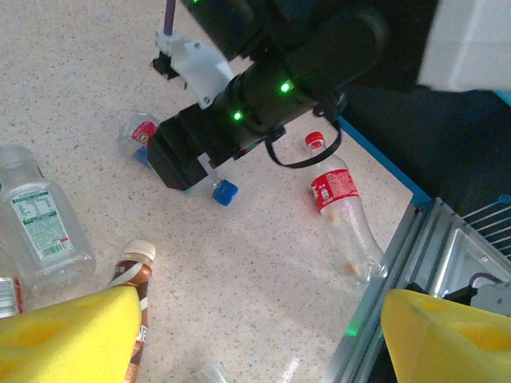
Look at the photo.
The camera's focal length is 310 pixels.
Operator: With the camera looking straight north, which compass direction, east or west, leads from the bottle cap at [226, 191] toward the red cap at [314, 136]?
[A] west [B] east
Robot: [B]
Operator: If the image were flipped vertically, which would be further left, the bottle cap at [226, 191] or the red cap at [314, 136]?
[A] the red cap [B] the bottle cap
Robot: [B]
